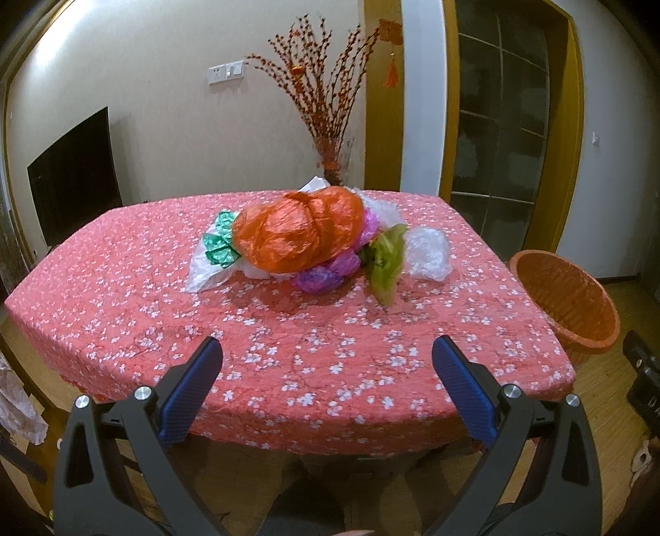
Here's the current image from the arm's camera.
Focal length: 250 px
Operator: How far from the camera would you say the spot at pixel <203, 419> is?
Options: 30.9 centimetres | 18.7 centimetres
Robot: 18.7 centimetres
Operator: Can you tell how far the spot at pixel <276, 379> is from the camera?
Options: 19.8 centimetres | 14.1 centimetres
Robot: 19.8 centimetres
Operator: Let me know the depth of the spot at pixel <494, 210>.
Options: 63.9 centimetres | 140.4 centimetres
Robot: 140.4 centimetres
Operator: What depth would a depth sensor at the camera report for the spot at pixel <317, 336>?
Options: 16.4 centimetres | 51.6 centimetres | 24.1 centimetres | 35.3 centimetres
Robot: 24.1 centimetres
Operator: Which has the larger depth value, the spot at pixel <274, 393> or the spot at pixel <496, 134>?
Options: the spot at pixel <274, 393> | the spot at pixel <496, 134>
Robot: the spot at pixel <496, 134>
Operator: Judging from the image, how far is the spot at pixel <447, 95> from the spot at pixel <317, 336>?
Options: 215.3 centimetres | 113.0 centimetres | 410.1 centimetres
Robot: 113.0 centimetres
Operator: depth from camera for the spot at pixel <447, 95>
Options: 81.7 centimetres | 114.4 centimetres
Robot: 81.7 centimetres
